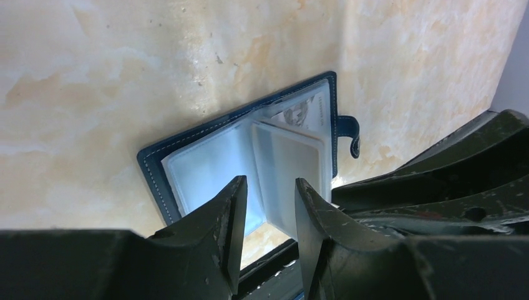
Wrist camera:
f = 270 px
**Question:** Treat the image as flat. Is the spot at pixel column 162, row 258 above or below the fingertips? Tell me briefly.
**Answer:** The spot at pixel column 162, row 258 appears below the fingertips in the image.

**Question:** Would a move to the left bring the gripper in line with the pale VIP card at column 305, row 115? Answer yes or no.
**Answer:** no

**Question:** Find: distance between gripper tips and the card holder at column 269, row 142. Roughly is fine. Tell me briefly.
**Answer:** Approximately 1 in.

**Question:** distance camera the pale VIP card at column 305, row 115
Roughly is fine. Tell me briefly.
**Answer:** Maybe 8 in.

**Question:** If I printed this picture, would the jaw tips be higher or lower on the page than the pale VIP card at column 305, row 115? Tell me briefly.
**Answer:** In the picture, the jaw tips appear lower than the pale VIP card at column 305, row 115.

